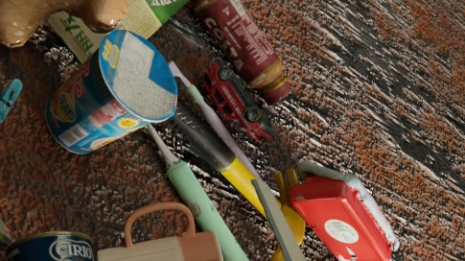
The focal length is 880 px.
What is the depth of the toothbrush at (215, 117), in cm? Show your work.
Edges: (170, 61), (258, 179)
True size across the view ≈ 17.8 cm
Size in the image = √((258 - 170)² + (179 - 61)²) = 147 px
Depth = focal length · true size / size in the image = 880 · 17.8 / 147 = 106.6 cm
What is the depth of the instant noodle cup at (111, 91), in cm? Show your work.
Edges: (44, 115), (167, 63)
True size across the view ≈ 13.1 cm
Size in the image = √((167 - 44)² + (115 - 63)²) = 134 px
Depth = focal length · true size / size in the image = 880 · 13.1 / 134 = 86.0 cm
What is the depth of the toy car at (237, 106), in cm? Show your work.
Edges: (210, 65), (268, 139)
True size across the view ≈ 11.6 cm
Size in the image = √((268 - 210)² + (139 - 65)²) = 94 px
Depth = focal length · true size / size in the image = 880 · 11.6 / 94 = 108.6 cm
